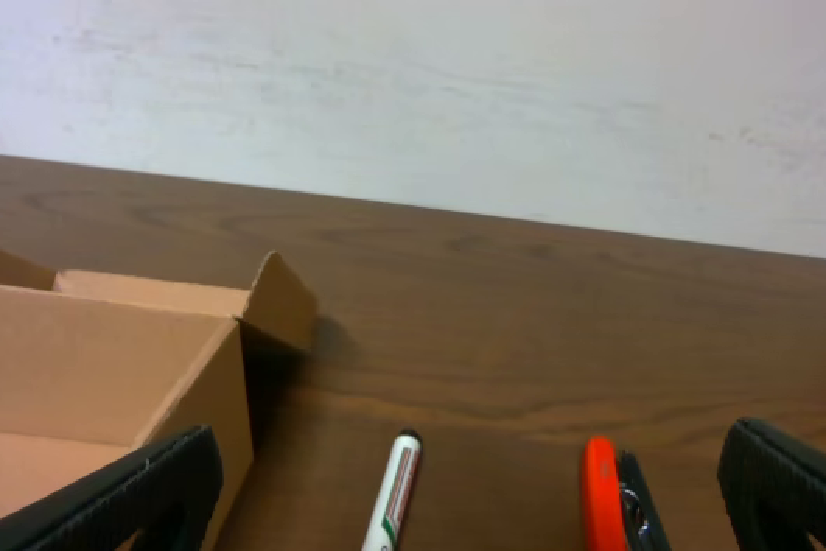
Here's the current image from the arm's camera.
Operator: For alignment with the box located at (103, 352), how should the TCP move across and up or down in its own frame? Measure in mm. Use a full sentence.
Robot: The sideways and vertical offset from the gripper's axis to the box located at (103, 352) is 178 millimetres to the left and 67 millimetres down.
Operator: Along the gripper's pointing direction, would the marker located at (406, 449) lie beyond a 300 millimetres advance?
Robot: nope
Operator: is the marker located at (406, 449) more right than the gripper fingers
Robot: nope
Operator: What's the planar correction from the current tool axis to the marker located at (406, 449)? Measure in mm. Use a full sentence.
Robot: To line the gripper up with the marker located at (406, 449) in its own frame, it should move 29 millimetres to the left and 140 millimetres down.
